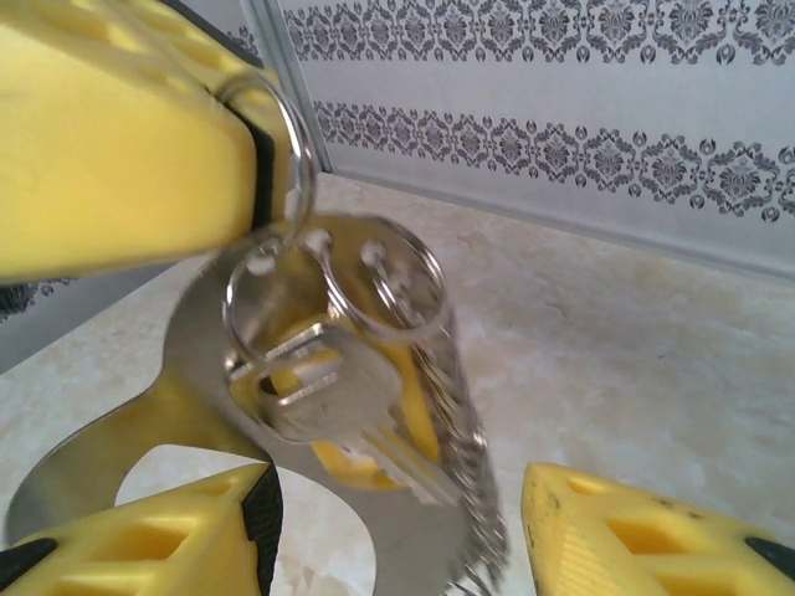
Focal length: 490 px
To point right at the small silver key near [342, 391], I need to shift 0.9 centimeters left and 2.8 centimeters up.
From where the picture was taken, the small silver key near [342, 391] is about 7.5 centimeters away.
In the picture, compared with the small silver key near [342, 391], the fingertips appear lower.
